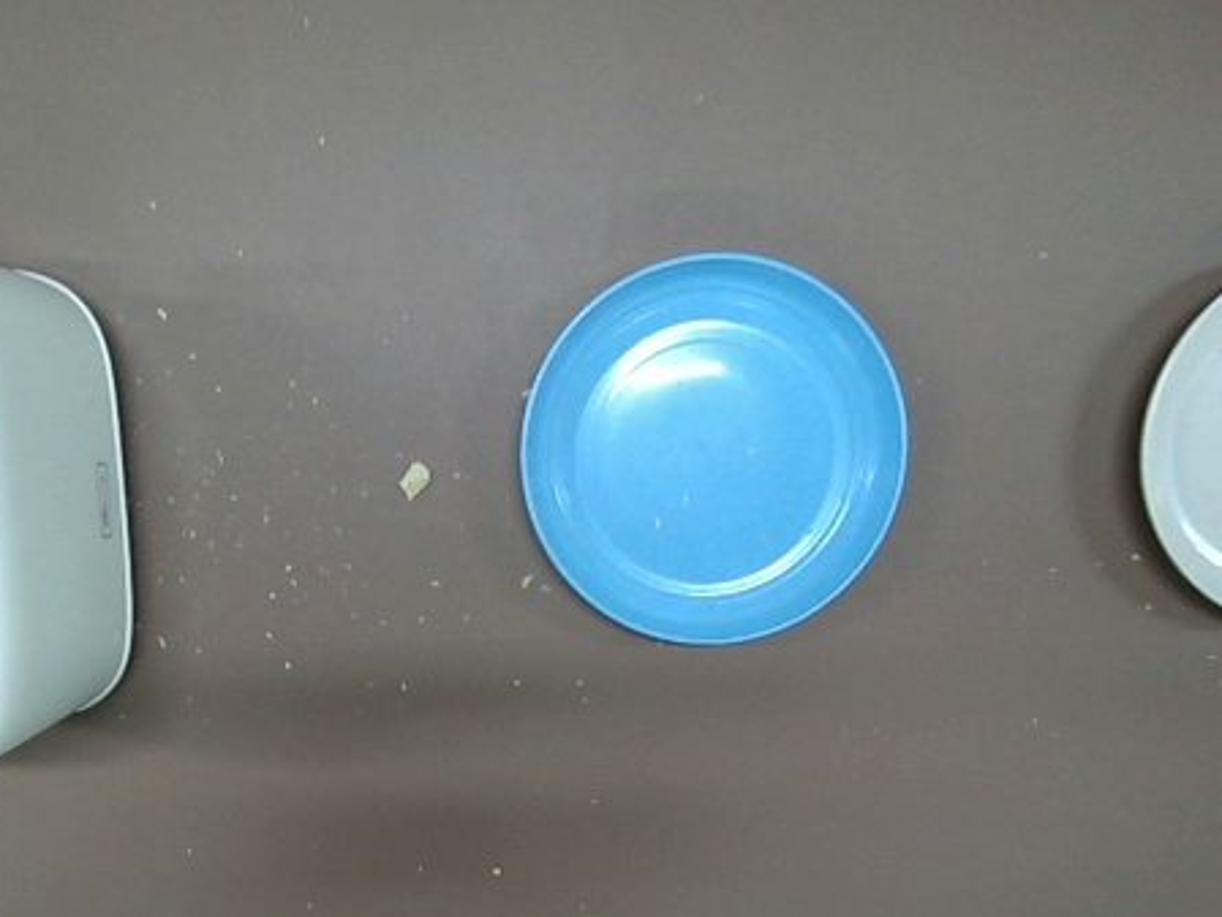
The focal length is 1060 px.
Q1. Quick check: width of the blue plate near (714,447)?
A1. Somewhere near 198 millimeters.

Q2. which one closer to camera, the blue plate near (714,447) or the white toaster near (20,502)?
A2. The white toaster is closer to the camera.

